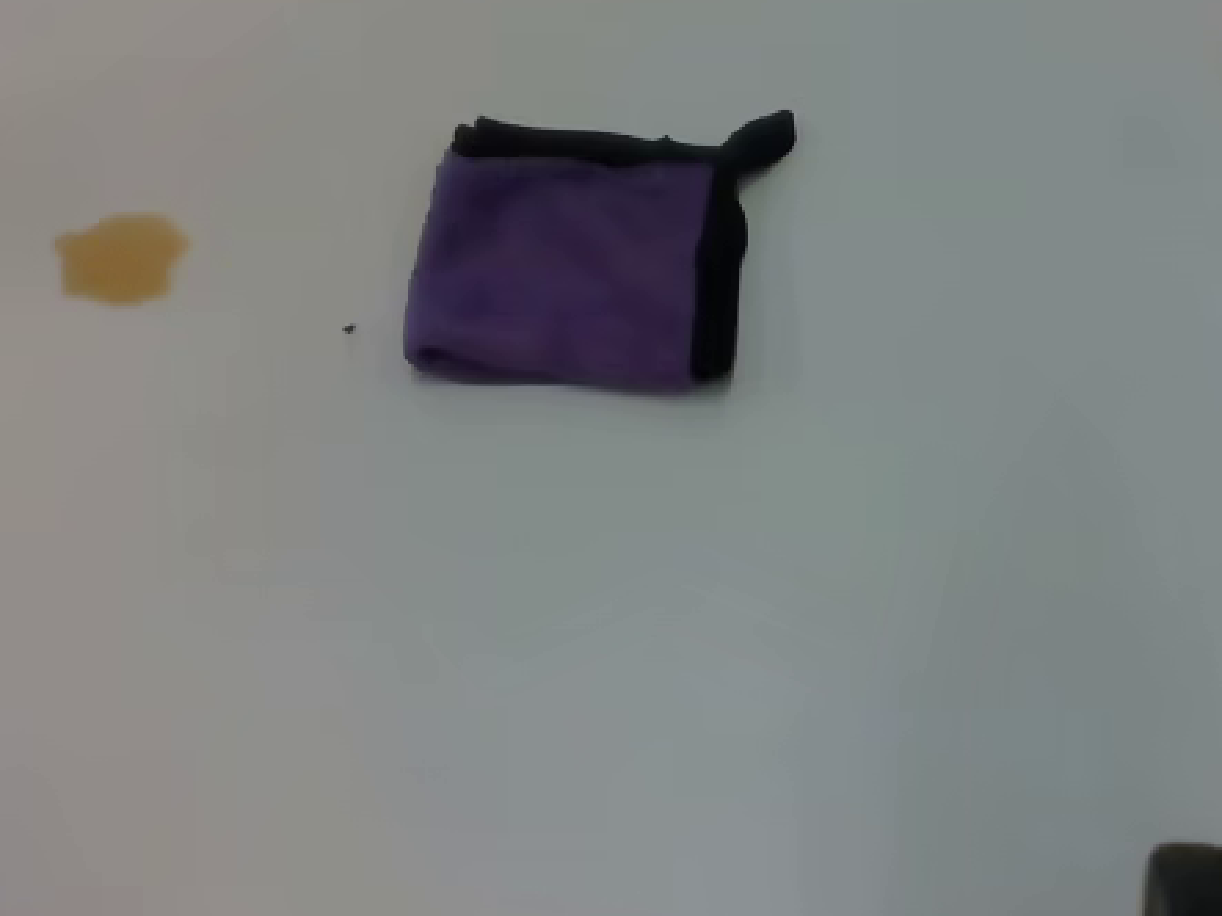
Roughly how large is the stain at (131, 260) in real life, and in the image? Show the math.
Real size ~ 3.9 cm
Opposite edges: (62, 260), (175, 260)
Apparent size = 175 - 62 = 113 px
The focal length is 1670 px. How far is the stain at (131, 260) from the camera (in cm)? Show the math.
Distance from the camera = focal length * real size / apparent size = 1670 * 3.9 / 113 = 57.6 cm
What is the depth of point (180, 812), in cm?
49.4
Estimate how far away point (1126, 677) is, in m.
0.52
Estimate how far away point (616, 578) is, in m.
0.54
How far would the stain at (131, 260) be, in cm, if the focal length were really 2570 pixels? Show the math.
Distance from the camera = focal length * real size / apparent size = 2570 * 3.9 / 113 = 88.7 cm
